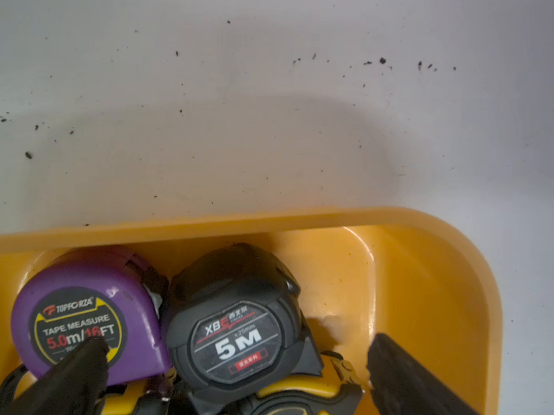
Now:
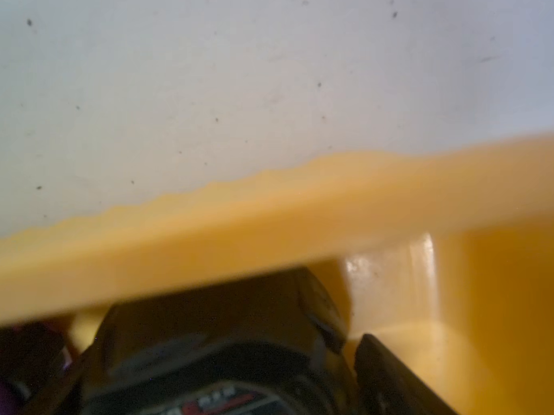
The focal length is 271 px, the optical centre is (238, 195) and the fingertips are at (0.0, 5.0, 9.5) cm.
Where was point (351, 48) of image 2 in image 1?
[339, 157]
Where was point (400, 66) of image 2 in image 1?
[361, 170]
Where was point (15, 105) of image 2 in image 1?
[157, 149]
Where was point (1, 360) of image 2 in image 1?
[144, 280]
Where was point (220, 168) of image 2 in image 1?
[263, 204]
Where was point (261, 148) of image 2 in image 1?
[287, 197]
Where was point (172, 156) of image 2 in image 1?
[238, 192]
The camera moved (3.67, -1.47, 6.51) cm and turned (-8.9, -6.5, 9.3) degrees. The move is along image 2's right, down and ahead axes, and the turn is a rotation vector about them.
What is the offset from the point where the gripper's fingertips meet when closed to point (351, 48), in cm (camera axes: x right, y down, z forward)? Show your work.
Same point in image 1: (339, 157)
Lens distortion: small, but non-square pixels can throw off triangulation
Estimated depth ~ 7.8 cm
Right of the camera ~ 3.3 cm
Down from the camera ~ -3.9 cm
From the fingertips = (right, down, depth) - fingertips = (3.3, -3.9, 7.8) - (0.0, 5.0, 9.5) = (3.3, -8.9, -1.7) cm
Is that point where the fingertips would close? no
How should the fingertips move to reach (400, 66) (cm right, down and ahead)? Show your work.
Same point in image 1: (361, 170)
Lens distortion: small, but non-square pixels can throw off triangulation
Estimated depth ~ 7.9 cm
Right of the camera ~ 4.7 cm
Down from the camera ~ -3.5 cm
From the fingertips = (right, down, depth) - fingertips = (4.7, -3.5, 7.9) - (0.0, 5.0, 9.5) = (4.7, -8.5, -1.6) cm
Is that point where the fingertips would close? no
